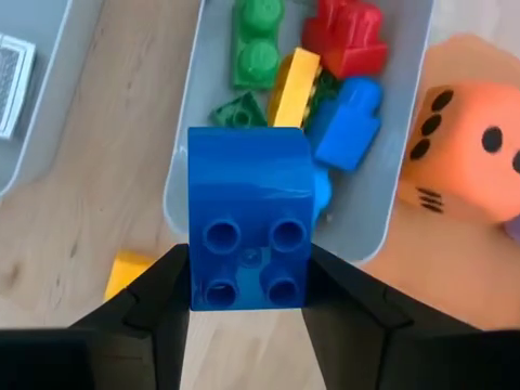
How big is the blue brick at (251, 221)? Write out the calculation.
Real size: about 4.9 cm
Edges: (251, 129), (251, 308)
Size in the image = 308 - 129 = 179 px
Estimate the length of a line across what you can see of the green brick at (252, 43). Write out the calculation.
Real size: about 3.2 cm
Edges: (233, 43), (277, 45)
Size in the image = sqrt((277 - 233)^2 + (45 - 43)^2) = 44 px
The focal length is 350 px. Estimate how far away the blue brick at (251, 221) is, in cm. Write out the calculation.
Depth = focal length * real size / size in the image = 350 * 4.9 / 179 = 9.6 cm
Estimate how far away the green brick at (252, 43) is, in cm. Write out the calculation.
Depth = focal length * real size / size in the image = 350 * 3.2 / 44 = 25.5 cm
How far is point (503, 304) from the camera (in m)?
0.32
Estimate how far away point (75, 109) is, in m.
0.26
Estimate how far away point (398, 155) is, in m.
0.21
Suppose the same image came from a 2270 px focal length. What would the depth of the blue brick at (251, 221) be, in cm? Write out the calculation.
Depth = focal length * real size / size in the image = 2270 * 4.9 / 179 = 62.1 cm
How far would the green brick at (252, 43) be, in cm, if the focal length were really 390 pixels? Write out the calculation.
Depth = focal length * real size / size in the image = 390 * 3.2 / 44 = 28.4 cm
